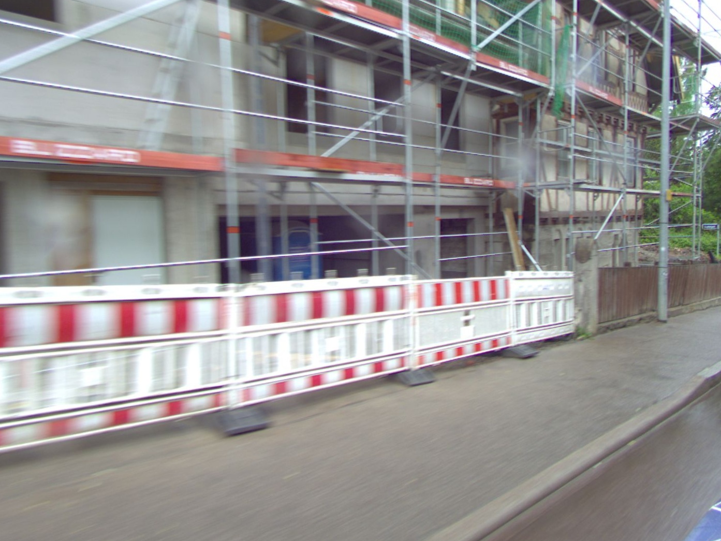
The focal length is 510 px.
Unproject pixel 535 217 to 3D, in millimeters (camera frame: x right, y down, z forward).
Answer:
(4198, -1245, 12818)

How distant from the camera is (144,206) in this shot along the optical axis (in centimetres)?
691

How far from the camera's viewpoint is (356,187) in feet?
32.7

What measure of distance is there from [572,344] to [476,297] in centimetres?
229

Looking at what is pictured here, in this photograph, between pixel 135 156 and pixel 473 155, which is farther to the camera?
pixel 473 155

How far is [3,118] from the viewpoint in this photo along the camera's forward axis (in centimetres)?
471

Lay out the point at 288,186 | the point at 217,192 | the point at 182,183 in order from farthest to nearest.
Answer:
the point at 288,186 > the point at 217,192 > the point at 182,183

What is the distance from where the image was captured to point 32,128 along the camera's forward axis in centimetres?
489

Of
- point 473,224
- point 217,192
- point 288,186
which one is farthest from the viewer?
point 473,224

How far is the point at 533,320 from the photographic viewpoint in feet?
24.7

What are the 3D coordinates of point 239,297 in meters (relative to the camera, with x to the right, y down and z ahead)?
(-3.75, 0.81, 15.70)

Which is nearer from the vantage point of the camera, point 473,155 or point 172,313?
point 172,313

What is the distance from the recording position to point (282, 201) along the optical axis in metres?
8.64

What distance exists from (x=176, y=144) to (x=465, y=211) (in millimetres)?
8454

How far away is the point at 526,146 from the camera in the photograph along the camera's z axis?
12656 millimetres

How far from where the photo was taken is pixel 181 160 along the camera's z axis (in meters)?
5.15

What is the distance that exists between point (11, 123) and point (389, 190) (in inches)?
279

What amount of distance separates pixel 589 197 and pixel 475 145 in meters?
4.17

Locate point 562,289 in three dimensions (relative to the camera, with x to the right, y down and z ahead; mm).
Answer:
(3142, 280, 8366)

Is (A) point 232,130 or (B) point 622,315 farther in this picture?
(B) point 622,315

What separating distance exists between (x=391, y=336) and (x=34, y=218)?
19.2 ft

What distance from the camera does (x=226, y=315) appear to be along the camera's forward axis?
3991mm

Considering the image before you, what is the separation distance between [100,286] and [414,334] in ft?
17.3
